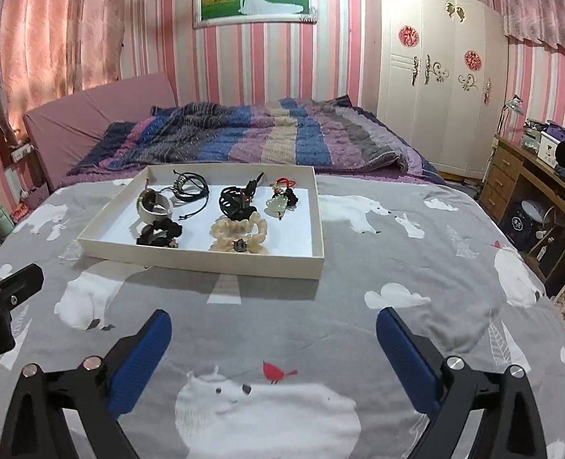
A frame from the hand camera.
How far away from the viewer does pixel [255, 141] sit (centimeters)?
132.7 centimeters
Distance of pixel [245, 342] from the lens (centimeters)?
21.6 centimeters
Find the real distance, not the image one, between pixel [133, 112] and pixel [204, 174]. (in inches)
81.4 inches
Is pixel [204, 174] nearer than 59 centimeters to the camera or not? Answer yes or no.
yes
